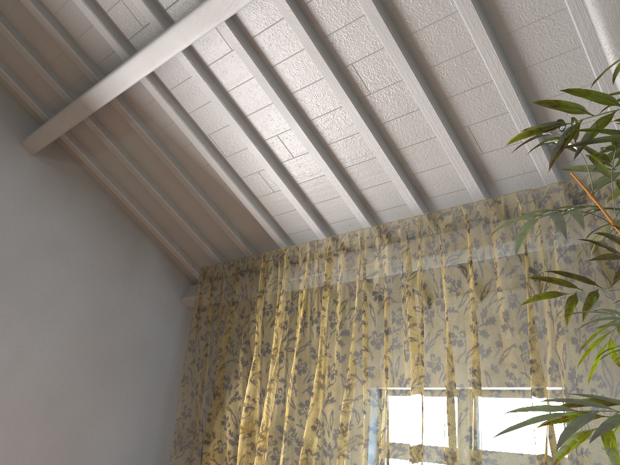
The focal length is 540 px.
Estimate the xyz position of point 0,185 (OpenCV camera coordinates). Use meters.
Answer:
(-2.48, -0.38, 4.31)

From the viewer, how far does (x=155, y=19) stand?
3.29 metres

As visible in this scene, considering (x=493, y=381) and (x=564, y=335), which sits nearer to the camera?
(x=564, y=335)

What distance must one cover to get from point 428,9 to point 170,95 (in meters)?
1.93

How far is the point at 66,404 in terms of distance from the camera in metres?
4.36

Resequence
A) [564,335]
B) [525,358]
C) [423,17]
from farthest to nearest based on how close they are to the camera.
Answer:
[525,358]
[564,335]
[423,17]

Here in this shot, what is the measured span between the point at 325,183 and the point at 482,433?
8392 mm

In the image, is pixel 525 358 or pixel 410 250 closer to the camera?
pixel 525 358

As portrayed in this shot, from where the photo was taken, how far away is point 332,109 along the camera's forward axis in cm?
333

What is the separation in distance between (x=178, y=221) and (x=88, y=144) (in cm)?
100

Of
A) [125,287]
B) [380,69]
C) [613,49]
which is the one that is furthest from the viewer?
[125,287]

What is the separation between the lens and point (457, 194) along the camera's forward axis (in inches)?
134

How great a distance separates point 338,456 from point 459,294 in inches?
395

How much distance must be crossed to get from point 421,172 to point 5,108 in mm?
3455

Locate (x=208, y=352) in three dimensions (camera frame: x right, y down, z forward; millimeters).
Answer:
(-2878, 3394, 15239)

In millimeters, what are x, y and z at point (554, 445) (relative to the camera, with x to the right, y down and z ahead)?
(5646, 4918, 12408)

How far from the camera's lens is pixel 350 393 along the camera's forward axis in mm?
19454

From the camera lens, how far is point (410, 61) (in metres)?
2.86

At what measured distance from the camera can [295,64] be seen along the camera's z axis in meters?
3.20

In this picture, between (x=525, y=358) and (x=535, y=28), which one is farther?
(x=525, y=358)

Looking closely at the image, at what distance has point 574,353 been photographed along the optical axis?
910 centimetres

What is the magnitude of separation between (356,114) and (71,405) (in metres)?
3.29

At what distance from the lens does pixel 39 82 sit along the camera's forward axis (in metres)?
4.25
